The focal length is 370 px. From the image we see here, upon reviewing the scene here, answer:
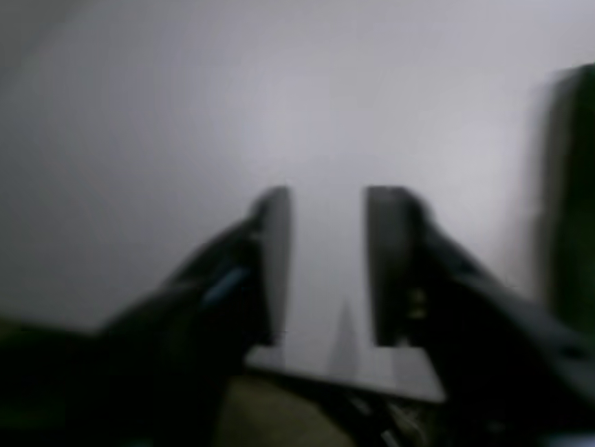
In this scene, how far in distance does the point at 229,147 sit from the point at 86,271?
0.111 meters

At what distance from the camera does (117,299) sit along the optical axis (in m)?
0.229

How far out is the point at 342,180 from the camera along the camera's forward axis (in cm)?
22.5

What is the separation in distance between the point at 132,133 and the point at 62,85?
0.052 metres

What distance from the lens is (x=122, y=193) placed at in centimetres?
23.6

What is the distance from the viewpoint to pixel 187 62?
23.9 cm

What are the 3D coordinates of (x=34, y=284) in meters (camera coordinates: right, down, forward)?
(-0.154, 0.036, 0.235)

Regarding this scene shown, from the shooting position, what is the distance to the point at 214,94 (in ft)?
0.774

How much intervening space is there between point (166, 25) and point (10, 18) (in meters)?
0.096

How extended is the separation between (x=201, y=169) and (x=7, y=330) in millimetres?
145

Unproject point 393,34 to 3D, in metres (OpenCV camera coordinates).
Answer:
(0.060, -0.119, 0.232)

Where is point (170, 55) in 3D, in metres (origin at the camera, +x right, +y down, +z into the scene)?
(-0.077, -0.103, 0.240)

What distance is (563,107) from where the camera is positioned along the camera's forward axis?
0.211 m

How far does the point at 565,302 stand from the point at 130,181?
26.7cm

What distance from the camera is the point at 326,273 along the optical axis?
222 millimetres

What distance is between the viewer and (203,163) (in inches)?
9.19

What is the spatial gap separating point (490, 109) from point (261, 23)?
151 millimetres

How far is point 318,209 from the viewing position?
226 mm
